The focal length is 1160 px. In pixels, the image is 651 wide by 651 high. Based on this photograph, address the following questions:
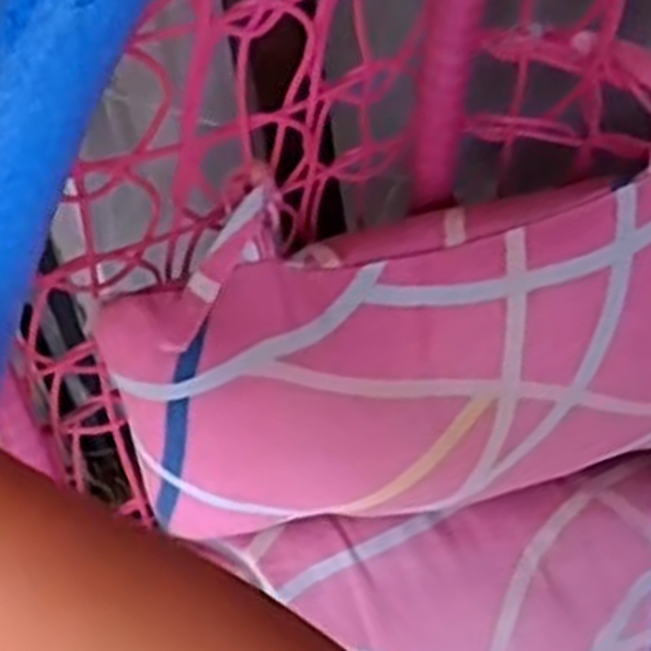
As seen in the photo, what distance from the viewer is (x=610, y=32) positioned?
0.454 meters

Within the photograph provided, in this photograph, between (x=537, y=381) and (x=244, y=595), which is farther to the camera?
(x=537, y=381)

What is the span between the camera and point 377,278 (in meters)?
0.525

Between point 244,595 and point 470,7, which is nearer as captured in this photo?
point 244,595

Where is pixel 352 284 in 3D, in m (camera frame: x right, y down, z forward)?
(0.012, -0.018, 0.525)

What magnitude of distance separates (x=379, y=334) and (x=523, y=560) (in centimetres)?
19.8

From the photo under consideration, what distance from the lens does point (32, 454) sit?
55.5cm

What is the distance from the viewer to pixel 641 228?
514mm

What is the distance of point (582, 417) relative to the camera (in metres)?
0.566

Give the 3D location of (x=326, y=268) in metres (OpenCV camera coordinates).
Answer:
(0.000, -0.026, 0.526)

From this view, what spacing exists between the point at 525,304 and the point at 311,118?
0.129m

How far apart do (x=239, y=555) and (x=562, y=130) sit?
284 mm

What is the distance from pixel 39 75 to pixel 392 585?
1.371 feet

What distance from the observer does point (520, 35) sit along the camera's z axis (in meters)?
0.472

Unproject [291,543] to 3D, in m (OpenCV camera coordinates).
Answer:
(-0.019, 0.121, 0.636)

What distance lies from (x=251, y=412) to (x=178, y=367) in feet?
0.135

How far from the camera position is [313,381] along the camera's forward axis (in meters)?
0.523

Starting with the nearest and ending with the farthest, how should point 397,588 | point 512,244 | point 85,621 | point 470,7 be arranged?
point 85,621 < point 470,7 < point 512,244 < point 397,588

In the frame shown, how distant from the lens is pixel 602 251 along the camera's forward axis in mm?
518

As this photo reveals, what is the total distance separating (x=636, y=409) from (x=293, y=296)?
18.0cm

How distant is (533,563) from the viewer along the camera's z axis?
646 millimetres

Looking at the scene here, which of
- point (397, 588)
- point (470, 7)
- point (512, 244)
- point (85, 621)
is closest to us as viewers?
point (85, 621)

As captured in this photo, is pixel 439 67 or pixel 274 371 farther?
pixel 274 371
